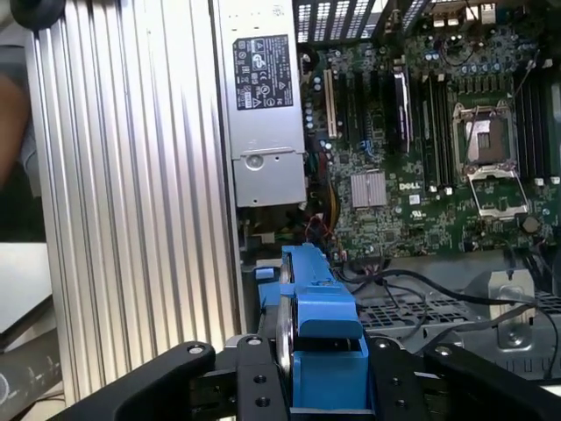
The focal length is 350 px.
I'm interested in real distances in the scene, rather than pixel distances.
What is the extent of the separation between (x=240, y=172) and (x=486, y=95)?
0.35 metres

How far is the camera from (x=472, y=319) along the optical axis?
38.3 centimetres

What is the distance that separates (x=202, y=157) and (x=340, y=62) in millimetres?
226

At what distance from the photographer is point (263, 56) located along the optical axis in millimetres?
312

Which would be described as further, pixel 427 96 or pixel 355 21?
pixel 427 96

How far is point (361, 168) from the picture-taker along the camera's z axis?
45.8 cm

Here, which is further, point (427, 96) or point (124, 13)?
point (124, 13)

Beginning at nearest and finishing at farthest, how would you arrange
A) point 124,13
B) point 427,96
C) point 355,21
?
point 355,21 < point 427,96 < point 124,13

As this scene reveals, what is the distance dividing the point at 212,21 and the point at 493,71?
364 millimetres

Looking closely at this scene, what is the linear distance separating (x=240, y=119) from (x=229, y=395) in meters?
0.25

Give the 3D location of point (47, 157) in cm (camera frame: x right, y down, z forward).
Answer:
(-34.1, -8.5, 50.4)

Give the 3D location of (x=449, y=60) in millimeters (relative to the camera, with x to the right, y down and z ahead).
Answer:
(220, -201, 448)

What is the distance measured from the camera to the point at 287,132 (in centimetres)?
31.4

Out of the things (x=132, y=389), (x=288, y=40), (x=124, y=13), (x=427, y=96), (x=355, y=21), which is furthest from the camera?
(x=124, y=13)

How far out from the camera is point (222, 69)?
312 millimetres

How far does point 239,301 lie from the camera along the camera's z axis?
31.6 centimetres

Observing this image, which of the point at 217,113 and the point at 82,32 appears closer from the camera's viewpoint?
the point at 217,113

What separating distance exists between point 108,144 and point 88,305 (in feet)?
0.77

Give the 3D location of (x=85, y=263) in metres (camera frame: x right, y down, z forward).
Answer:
(-0.283, 0.070, 0.501)

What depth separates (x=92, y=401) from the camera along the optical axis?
0.269 ft

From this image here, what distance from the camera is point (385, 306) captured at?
1.513 ft

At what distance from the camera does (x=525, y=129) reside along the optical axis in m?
0.45

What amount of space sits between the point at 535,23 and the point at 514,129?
0.14m
